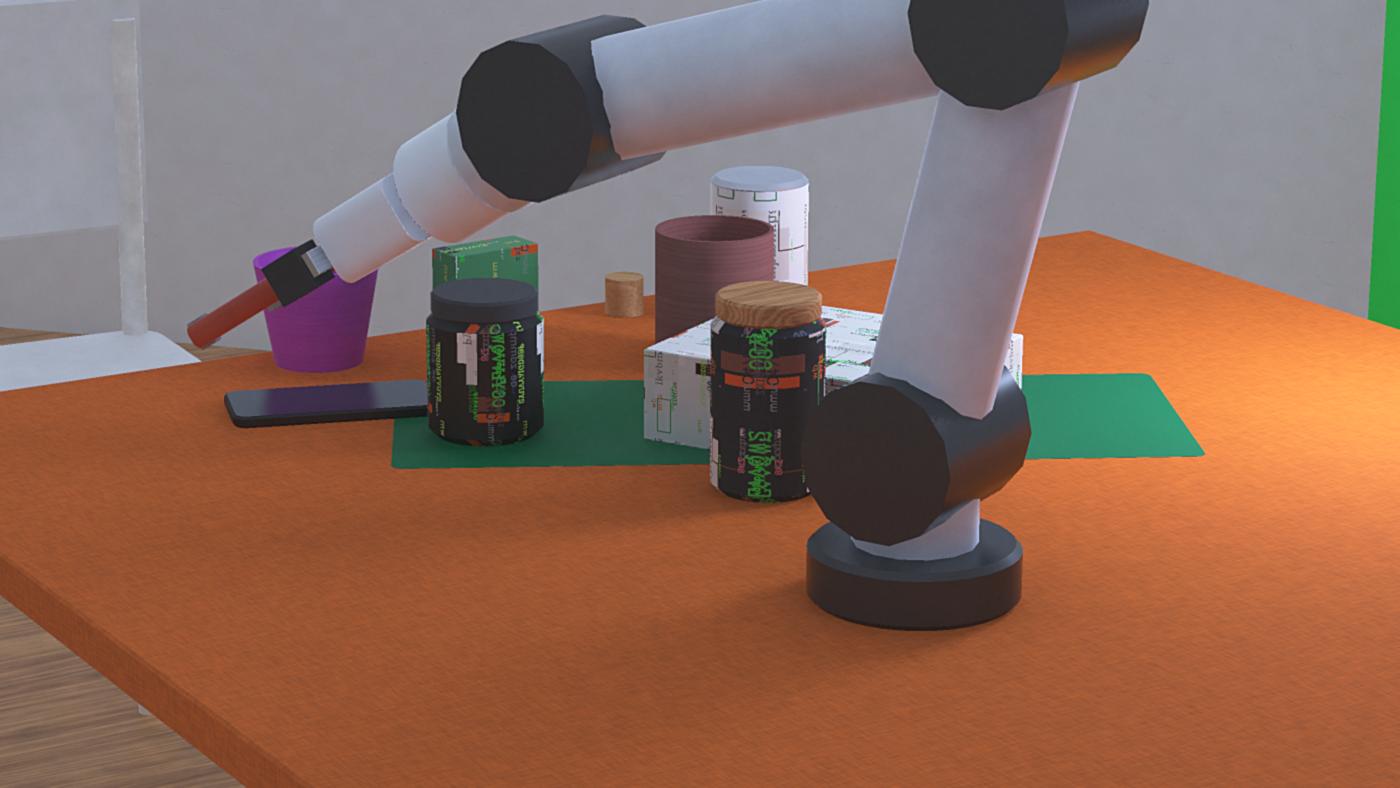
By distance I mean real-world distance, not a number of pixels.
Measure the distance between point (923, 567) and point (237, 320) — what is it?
0.49 m

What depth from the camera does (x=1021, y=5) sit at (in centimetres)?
186.4

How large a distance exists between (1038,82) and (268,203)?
3814 mm

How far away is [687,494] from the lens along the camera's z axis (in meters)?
2.24

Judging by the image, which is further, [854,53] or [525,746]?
[854,53]

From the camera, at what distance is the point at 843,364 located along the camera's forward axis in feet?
7.55

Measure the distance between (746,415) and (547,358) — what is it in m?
0.38

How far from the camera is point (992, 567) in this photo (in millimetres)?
1997

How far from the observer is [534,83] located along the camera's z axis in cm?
203.2

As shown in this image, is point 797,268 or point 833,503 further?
point 797,268

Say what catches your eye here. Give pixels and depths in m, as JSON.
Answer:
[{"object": "jar", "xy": [485, 362], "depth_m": 2.313}]

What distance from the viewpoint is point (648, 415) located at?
92.39 inches

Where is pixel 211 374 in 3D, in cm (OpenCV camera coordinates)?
(-35.0, -1.4, 250.4)

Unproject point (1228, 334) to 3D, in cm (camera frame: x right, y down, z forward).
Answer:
(39.6, -4.5, 262.3)

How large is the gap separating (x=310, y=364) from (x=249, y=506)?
12.28 inches

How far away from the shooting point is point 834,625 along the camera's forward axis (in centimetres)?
200.0

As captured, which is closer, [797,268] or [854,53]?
[854,53]

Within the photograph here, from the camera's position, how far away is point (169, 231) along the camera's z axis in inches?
222.24
